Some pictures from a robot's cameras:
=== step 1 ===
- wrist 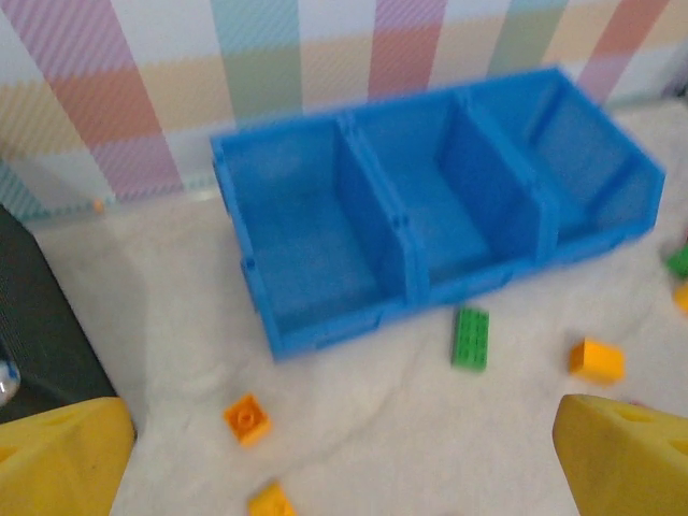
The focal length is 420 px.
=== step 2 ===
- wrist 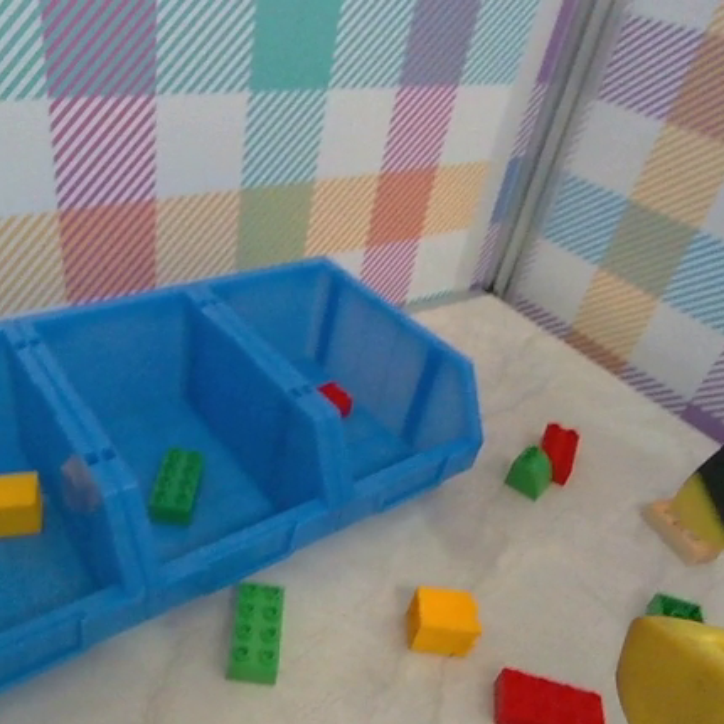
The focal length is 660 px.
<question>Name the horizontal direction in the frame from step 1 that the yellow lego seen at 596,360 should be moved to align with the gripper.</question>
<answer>Left.</answer>
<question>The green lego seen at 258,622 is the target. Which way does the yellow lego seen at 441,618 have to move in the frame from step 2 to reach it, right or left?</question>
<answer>Left.</answer>
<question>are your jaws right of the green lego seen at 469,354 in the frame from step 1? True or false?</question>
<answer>False.</answer>
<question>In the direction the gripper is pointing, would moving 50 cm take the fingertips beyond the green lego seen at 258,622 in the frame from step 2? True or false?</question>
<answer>True.</answer>
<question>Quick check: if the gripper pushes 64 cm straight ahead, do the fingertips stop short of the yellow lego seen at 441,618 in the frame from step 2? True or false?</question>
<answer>False.</answer>
